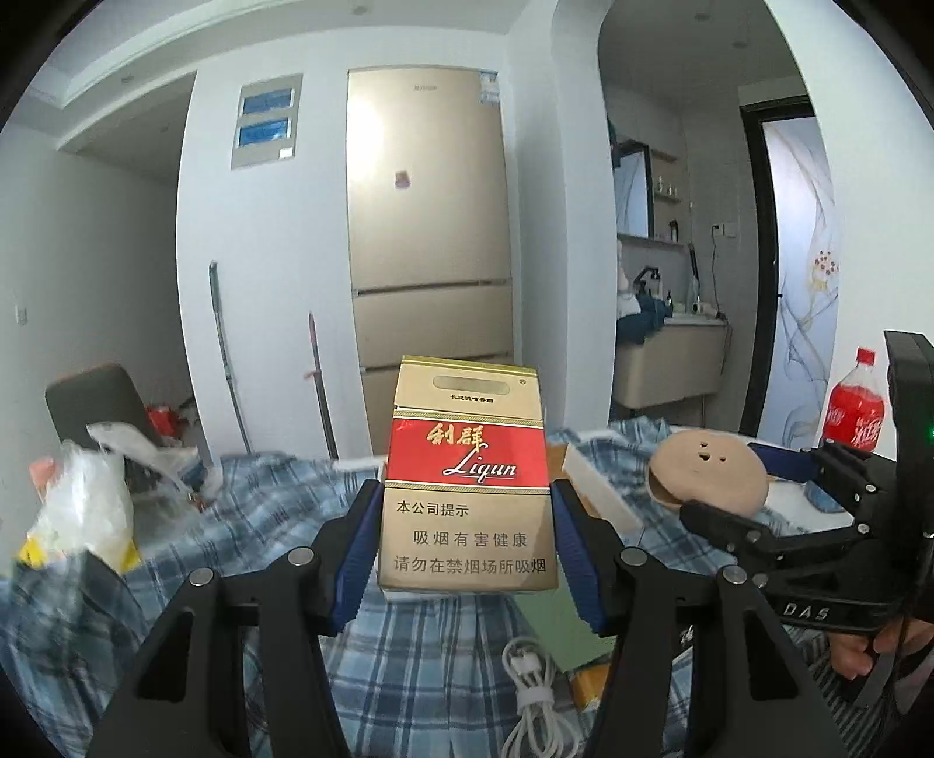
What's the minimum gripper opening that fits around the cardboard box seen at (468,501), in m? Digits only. 0.054
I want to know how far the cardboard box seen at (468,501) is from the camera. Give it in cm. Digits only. 11.0
